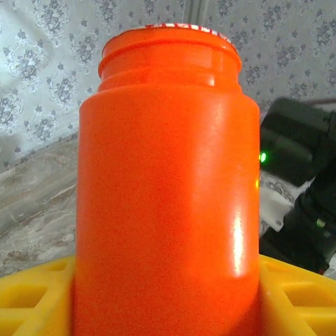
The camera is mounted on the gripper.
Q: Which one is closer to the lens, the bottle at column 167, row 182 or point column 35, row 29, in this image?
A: the bottle at column 167, row 182
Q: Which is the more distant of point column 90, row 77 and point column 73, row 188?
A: point column 90, row 77
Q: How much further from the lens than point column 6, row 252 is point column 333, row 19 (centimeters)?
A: 15.2 centimetres
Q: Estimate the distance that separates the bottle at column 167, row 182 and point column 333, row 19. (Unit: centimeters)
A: 62.9 centimetres
